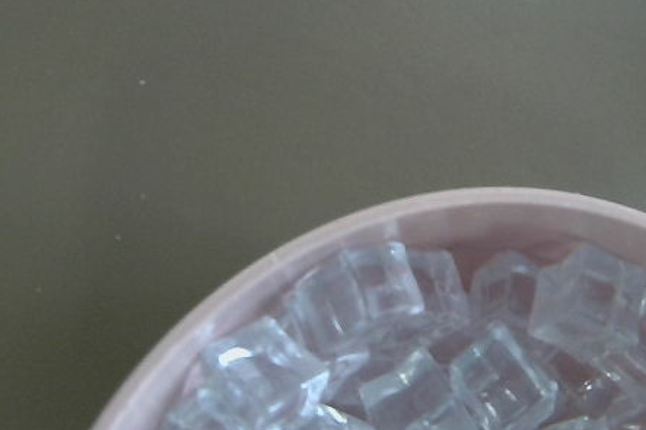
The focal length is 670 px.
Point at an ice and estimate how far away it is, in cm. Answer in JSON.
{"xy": [508, 392], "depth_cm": 19.1}
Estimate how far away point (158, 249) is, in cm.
23.2
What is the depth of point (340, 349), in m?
0.17
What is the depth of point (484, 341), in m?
0.19
